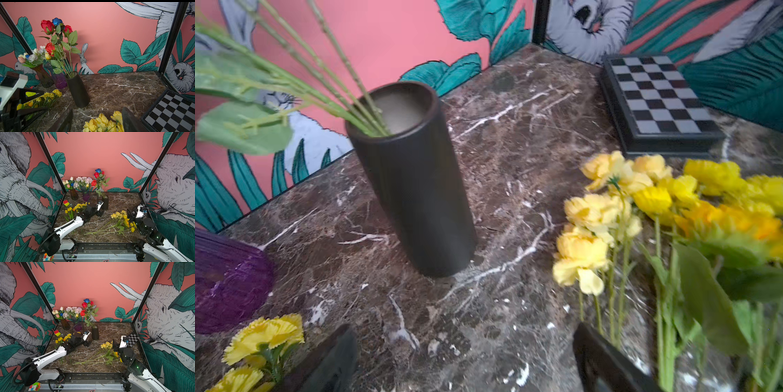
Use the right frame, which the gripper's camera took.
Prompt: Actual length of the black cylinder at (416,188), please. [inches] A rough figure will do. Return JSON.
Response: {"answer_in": 9}

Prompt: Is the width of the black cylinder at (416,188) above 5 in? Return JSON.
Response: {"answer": false}

